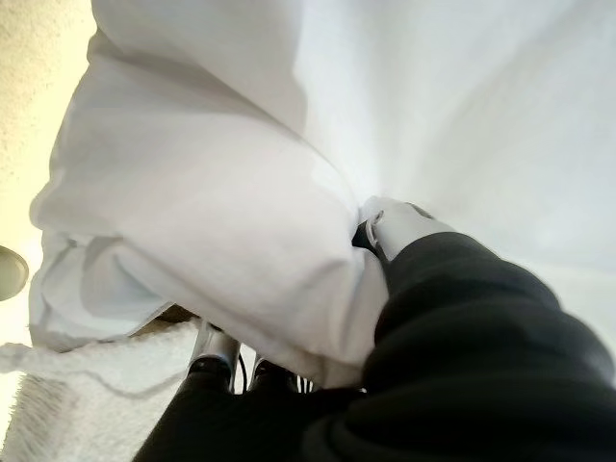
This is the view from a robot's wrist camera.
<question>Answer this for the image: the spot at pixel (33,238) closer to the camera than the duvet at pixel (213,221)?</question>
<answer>no</answer>
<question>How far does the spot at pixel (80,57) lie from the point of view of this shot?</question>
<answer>~345 mm</answer>
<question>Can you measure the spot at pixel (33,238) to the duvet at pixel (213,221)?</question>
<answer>~382 mm</answer>
